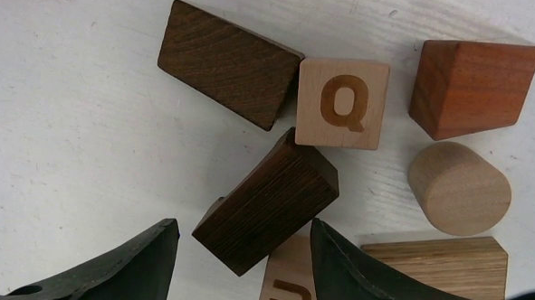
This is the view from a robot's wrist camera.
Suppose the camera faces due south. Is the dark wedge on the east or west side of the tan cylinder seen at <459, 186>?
east

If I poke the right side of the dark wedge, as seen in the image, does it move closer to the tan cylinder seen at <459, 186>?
no

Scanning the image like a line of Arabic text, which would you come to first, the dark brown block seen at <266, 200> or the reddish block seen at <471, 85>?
the reddish block

